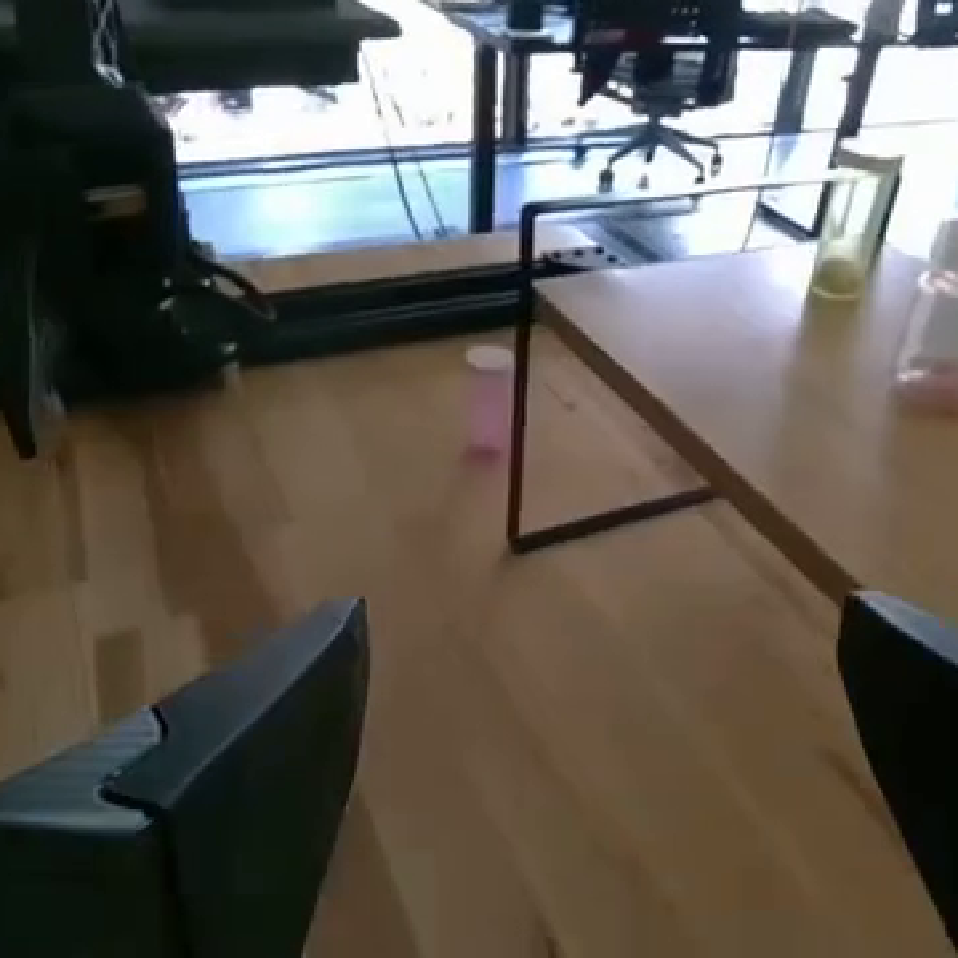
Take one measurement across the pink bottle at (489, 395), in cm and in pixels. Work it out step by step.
Real size ≈ 6.6 cm
Edges: (489, 347), (489, 456)
Size in pixels = 456 - 347 = 109 px
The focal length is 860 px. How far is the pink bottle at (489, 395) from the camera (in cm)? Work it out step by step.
Depth = focal length · real size / size in pixels = 860 · 6.6 / 109 = 52.1 cm
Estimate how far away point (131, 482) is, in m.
0.48
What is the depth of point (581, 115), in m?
3.74
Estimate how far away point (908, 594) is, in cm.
22.1
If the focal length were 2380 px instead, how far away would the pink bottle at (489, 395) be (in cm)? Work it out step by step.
Depth = focal length · real size / size in pixels = 2380 · 6.6 / 109 = 144.1 cm
